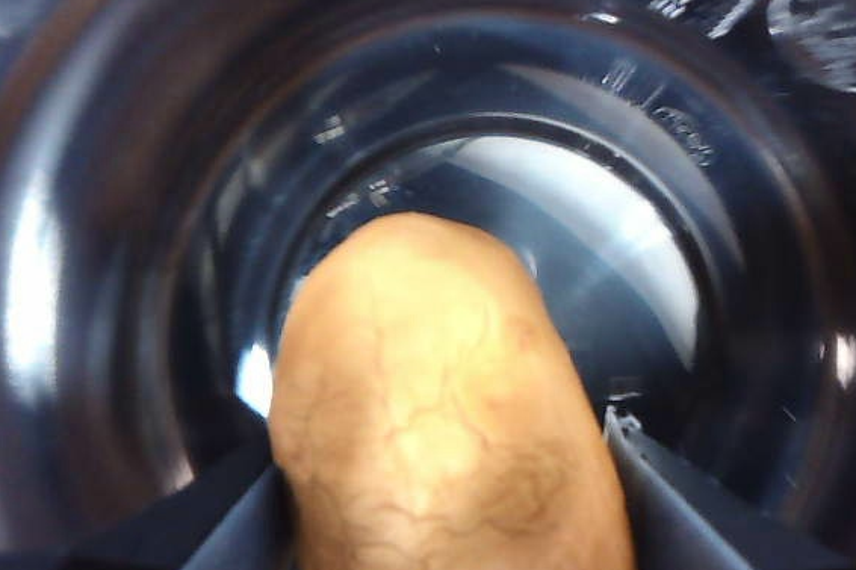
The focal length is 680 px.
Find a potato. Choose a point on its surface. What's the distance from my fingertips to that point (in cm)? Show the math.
Where the fingertips would meet: pixel (468, 431), depth ≈ 13.4 cm
Potato: pixel (442, 452), depth ≈ 9.0 cm
Forward = object depth - fingertip depth = 9.0 - 13.4 = -4.4 cm
Right of the fingertips ≈ -0.3 cm
Down from the fingertips ≈ -0.6 cm
Total distance = sqrt(forward^2 + right^2 + down^2) = sqrt((-4.4)^2 + (-0.3)^2 + (-0.6)^2) = 4.5 cm
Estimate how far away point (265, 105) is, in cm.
16.7
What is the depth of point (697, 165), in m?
0.197
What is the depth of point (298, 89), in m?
0.171
